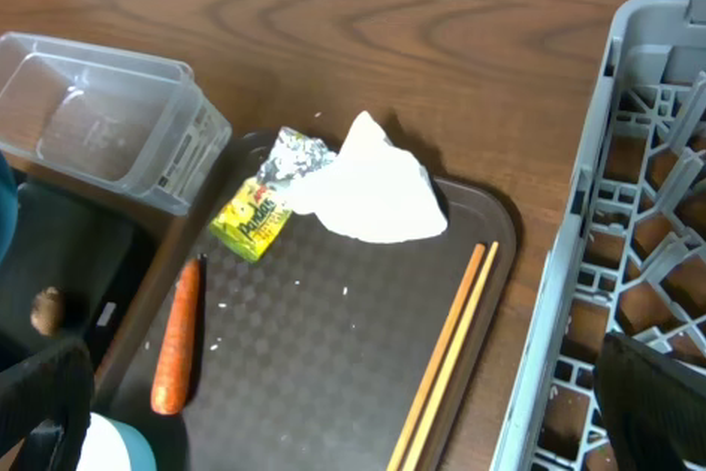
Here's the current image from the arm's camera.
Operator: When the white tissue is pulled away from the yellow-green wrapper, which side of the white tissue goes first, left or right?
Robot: right
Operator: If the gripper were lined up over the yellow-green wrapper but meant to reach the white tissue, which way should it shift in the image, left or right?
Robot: right
